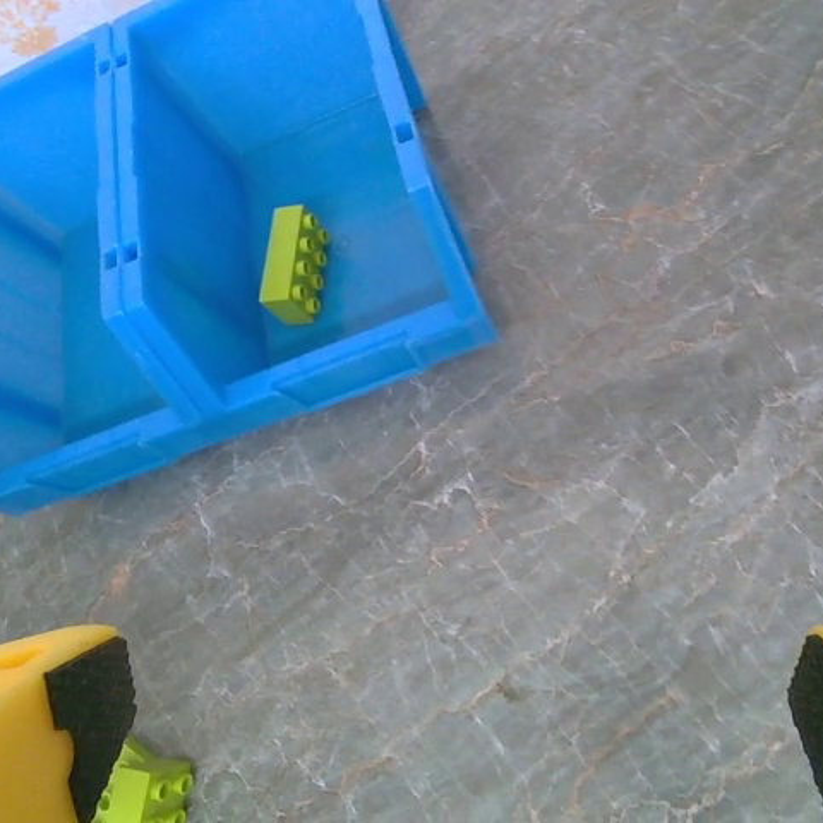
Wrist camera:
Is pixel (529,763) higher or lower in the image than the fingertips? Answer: lower
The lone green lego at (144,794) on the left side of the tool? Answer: yep
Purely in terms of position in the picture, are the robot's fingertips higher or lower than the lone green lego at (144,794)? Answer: higher
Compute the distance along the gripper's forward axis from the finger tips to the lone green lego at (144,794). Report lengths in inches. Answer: ~5.1 inches
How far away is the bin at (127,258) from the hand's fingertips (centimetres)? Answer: ~29.2 centimetres
